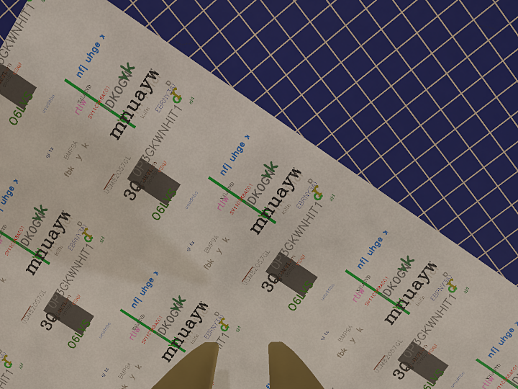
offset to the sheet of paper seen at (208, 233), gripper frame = 1.6 centimetres to the left, then 3.8 centimetres up, then 2.6 centimetres forward
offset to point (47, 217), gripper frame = 8.7 centimetres to the left, then 4.4 centimetres up, then 2.7 centimetres forward
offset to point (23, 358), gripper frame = 10.3 centimetres to the left, then 2.2 centimetres down, then 2.7 centimetres forward
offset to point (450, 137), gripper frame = 8.6 centimetres to the right, then 7.9 centimetres up, then 2.5 centimetres forward
